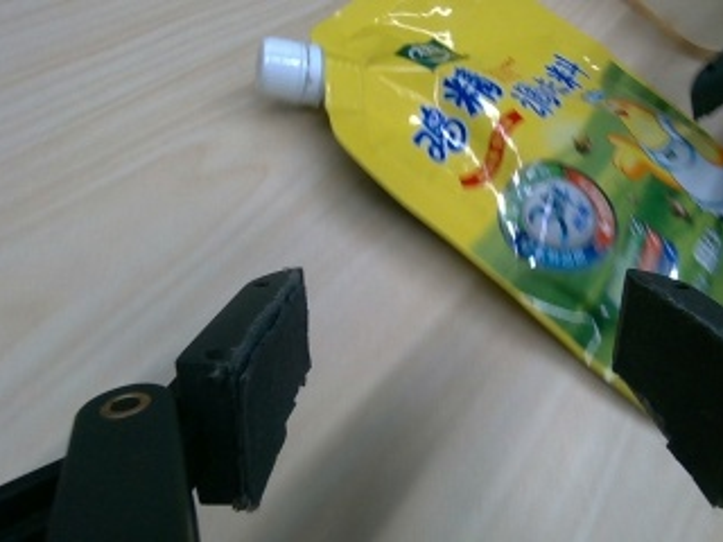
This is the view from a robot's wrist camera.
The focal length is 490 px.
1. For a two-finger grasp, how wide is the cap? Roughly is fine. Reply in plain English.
The width across the cap works out to 1 inch.
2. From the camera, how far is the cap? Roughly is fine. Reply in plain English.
Looking through the camera, the cap is about 7 inches away.
